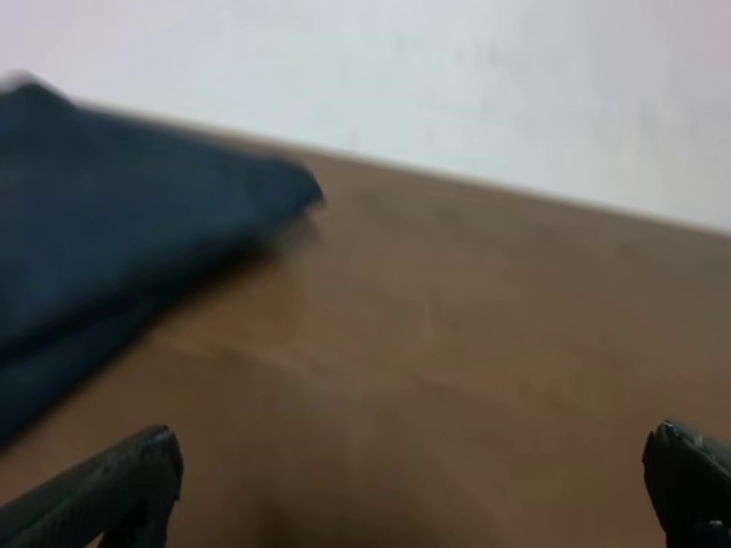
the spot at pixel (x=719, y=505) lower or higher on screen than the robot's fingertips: lower
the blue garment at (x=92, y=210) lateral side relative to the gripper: left
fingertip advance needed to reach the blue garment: 202 millimetres
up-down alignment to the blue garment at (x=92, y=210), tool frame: 20 millimetres down
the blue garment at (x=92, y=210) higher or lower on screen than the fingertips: higher
